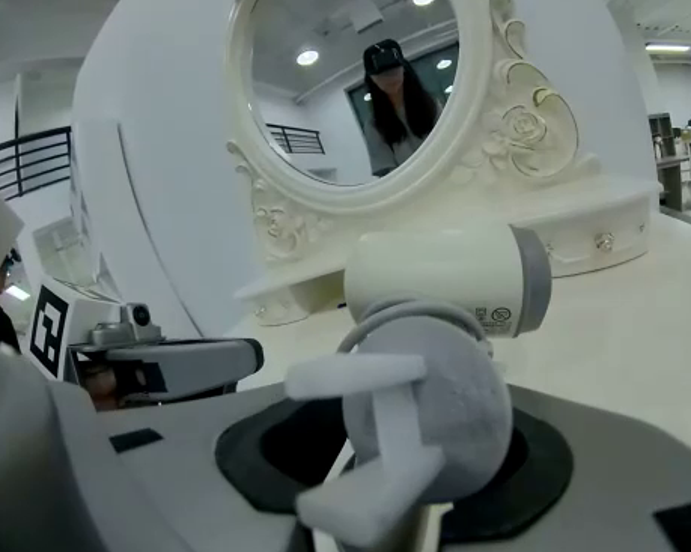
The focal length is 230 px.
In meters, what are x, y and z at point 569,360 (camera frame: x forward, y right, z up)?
(0.120, 0.172, -0.072)

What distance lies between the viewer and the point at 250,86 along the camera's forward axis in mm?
432

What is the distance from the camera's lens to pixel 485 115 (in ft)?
0.787

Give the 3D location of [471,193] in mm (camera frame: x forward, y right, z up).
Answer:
(305, 194, 131)

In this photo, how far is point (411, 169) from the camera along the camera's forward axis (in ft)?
1.069

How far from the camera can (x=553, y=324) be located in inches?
6.18

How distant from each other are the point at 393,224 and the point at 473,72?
277 millimetres

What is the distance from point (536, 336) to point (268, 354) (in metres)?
0.395

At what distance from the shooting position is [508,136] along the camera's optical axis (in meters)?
0.237

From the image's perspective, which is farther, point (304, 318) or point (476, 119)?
point (304, 318)

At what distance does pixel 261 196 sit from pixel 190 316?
3.153 feet

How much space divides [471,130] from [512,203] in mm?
127

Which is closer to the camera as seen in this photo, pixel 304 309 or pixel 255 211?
pixel 304 309

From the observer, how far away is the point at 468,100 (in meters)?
0.240

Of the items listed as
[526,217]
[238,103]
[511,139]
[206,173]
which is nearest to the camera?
[526,217]

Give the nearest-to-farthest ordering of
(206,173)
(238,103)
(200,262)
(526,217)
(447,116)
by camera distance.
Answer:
(526,217) → (447,116) → (238,103) → (206,173) → (200,262)

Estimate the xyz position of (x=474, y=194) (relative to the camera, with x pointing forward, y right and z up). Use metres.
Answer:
(0.303, 0.199, 0.128)

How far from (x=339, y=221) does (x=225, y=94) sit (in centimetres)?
42.9

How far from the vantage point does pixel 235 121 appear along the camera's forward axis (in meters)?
0.451

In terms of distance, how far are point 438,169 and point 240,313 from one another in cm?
82.0

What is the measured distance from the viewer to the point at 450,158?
292 millimetres

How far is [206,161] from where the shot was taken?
23.10 inches

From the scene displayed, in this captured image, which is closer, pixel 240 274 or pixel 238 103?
pixel 238 103
